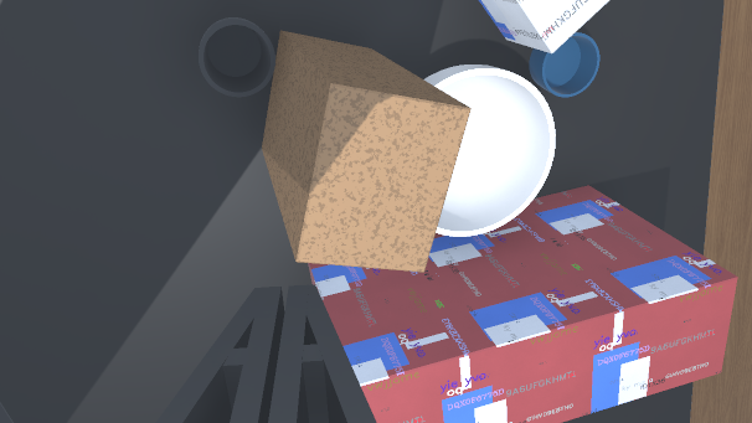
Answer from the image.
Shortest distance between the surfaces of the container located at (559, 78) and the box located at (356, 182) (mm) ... 108
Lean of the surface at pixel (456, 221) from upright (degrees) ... 6
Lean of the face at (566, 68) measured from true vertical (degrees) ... 90
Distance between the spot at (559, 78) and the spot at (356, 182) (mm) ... 233
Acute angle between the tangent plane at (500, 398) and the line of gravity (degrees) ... 90
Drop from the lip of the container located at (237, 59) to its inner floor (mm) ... 32
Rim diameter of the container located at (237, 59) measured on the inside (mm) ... 35
